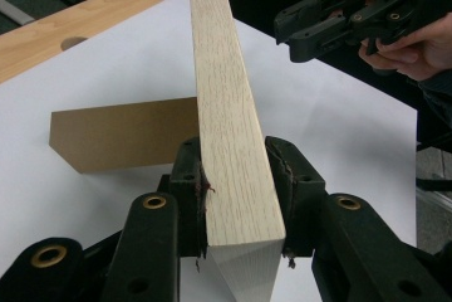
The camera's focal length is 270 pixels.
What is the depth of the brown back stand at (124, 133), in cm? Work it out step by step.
Actual size ~ 5.6 cm
Edge pixels: (121, 104), (128, 168)
Size in the image = sqrt((128 - 121)**2 + (168 - 104)**2) = 64 px
Depth = focal length * actual size / size in the image = 270 * 5.6 / 64 = 23.6 cm
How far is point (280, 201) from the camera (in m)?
0.085
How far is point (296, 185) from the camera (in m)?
0.076
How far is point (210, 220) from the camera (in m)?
0.072
